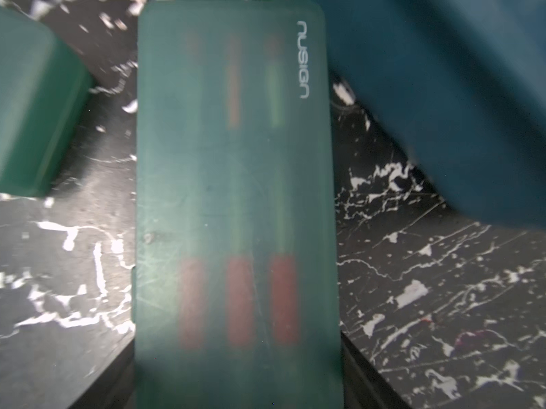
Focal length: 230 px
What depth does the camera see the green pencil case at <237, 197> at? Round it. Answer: About 8 centimetres
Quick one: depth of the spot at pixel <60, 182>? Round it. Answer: About 10 centimetres
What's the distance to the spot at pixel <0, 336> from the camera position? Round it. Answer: About 9 centimetres
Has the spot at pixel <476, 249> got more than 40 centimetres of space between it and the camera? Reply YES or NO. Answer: NO
